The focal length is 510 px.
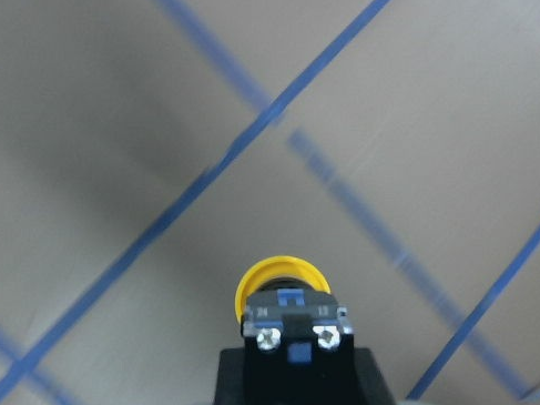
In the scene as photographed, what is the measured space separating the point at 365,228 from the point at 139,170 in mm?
174

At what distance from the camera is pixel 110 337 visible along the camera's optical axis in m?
0.351

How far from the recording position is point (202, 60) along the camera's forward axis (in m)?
0.378

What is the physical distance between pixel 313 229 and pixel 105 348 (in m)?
0.169

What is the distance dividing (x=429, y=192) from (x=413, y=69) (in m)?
0.099

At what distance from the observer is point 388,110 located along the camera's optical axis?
407 millimetres

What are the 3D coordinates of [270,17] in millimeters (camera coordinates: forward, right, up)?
(391, 0, 141)

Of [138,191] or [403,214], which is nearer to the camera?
[138,191]

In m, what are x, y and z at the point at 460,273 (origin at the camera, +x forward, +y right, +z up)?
(0.410, 0.150, -0.056)

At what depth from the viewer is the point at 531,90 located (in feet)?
1.435

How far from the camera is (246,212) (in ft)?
1.237

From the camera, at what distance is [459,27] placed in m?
0.426

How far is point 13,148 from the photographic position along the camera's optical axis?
1.137 ft

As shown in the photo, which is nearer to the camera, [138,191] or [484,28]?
[138,191]

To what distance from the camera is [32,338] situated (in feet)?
1.114

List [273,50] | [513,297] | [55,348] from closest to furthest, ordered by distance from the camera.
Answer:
[55,348] < [273,50] < [513,297]

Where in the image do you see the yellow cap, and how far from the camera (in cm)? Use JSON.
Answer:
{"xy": [275, 264], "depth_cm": 21.1}

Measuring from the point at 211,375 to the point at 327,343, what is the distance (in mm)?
247
